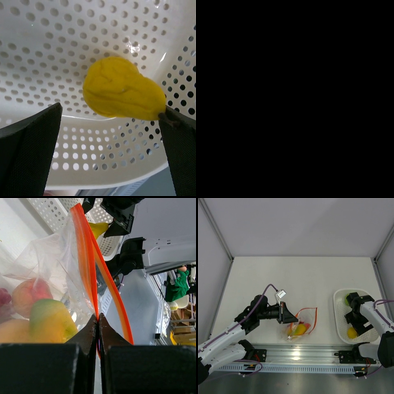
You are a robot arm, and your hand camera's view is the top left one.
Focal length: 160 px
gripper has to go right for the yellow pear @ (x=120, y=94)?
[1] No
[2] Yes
[2]

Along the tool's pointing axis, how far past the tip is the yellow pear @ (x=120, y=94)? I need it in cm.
0.6 centimetres

